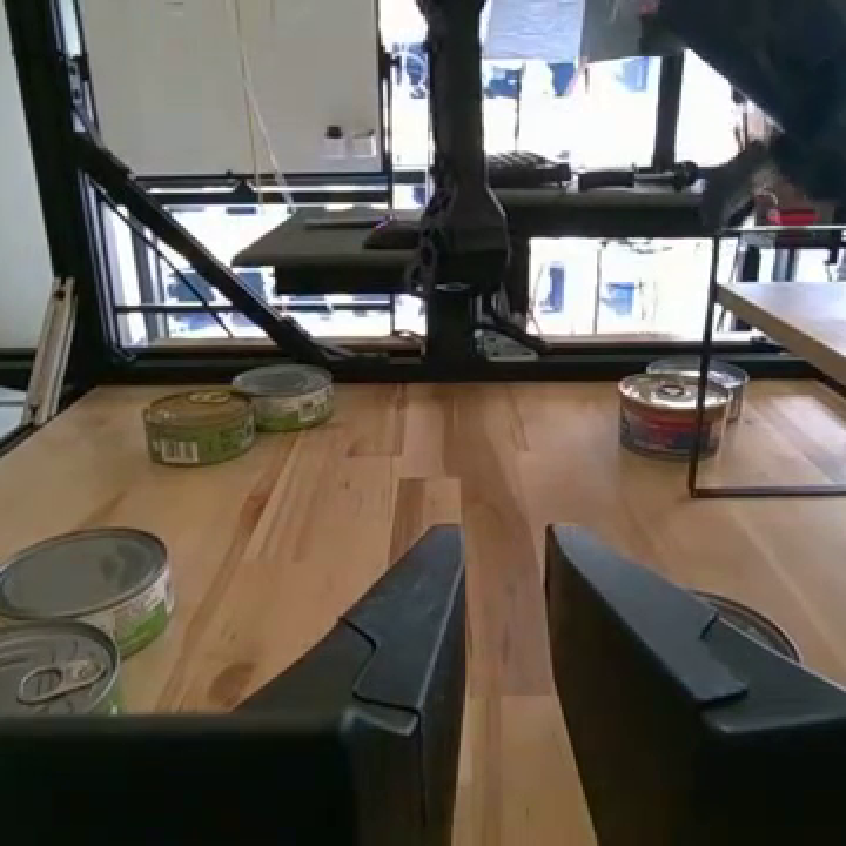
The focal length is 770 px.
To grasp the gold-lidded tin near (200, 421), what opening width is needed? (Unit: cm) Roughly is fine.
That'd be about 8 centimeters.
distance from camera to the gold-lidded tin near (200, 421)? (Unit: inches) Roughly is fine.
Looks like 23 inches.
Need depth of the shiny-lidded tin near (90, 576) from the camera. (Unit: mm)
382 millimeters, roughly.
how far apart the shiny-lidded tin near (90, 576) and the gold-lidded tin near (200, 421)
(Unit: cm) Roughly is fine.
I'd say 21 centimeters.
